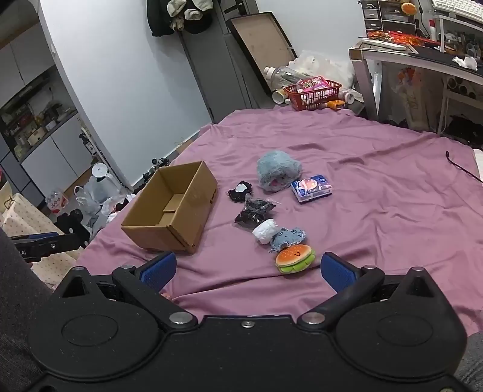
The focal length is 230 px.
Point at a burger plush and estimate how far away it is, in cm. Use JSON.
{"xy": [294, 259], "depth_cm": 31.4}
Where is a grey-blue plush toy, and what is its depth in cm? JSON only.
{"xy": [277, 169], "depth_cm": 45.4}
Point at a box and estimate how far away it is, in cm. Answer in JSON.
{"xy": [180, 223], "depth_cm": 41.0}
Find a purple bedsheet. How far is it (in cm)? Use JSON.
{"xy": [401, 208], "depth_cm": 36.0}
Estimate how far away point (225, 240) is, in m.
0.441
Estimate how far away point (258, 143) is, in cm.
66.3
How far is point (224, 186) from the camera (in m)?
0.570
